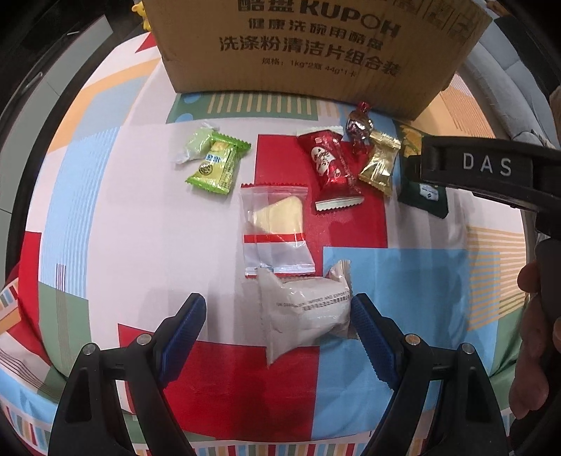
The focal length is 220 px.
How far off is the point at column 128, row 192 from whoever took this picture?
14.3 cm
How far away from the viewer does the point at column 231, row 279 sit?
13.5 cm
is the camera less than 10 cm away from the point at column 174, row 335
yes
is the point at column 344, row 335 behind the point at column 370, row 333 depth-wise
yes
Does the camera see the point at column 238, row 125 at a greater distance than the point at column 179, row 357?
yes
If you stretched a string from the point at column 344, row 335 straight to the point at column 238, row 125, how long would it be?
17.2 cm
